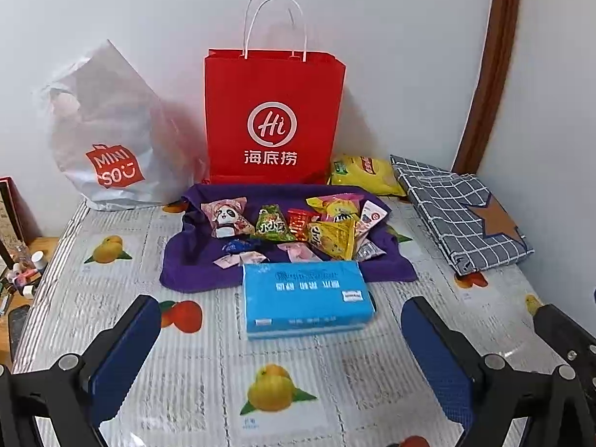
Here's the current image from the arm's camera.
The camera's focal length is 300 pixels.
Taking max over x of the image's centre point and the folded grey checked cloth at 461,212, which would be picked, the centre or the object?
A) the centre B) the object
B
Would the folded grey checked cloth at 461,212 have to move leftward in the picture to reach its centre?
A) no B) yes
B
